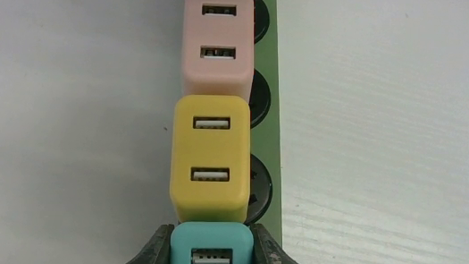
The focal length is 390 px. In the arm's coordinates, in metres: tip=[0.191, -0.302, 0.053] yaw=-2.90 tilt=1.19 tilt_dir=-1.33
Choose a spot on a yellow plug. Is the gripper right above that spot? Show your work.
Yellow plug: at (211, 122)
Going straight down, the gripper lands at: (213, 232)
Gap right in the image ≈ -0.001 m
Gap up in the image ≈ 0.031 m
Image right, in the arm's axes = (cos(yaw), sin(yaw)) = (cos(-2.90), sin(-2.90)) = (-0.971, -0.239)
Image up, in the arm's axes = (-sin(yaw), cos(yaw)) = (0.239, -0.971)
Move = gap right × image right + gap up × image up = -0.001 × (-0.971, -0.239) + 0.031 × (0.239, -0.971) = (0.008, -0.030) m
New position = tip + move = (0.191, -0.302) + (0.008, -0.030) = (0.199, -0.332) m
Distance to move = √(0.008² + (-0.030)²) = 0.031 m
Lined up (within 0.02 m)? 0.031 ≥ 0.02, so no
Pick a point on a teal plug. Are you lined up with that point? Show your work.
Teal plug: at (211, 245)
Going straight down, the gripper lands at: (213, 232)
Gap right in the image ≈ 0.000 m
Gap up in the image ≈ -0.010 m
Image right, in the arm's axes = (cos(yaw), sin(yaw)) = (cos(-2.90), sin(-2.90)) = (-0.971, -0.239)
Image up, in the arm's axes = (-sin(yaw), cos(yaw)) = (0.239, -0.971)
Move = gap right × image right + gap up × image up = 0.000 × (-0.971, -0.239) + (-0.010) × (0.239, -0.971) = (-0.002, 0.010) m
New position = tip + move = (0.191, -0.302) + (-0.002, 0.010) = (0.189, -0.292) m
Distance to move = √((-0.002)² + 0.010²) = 0.010 m
Lined up (within 0.02 m)? 0.010 < 0.02, so yes
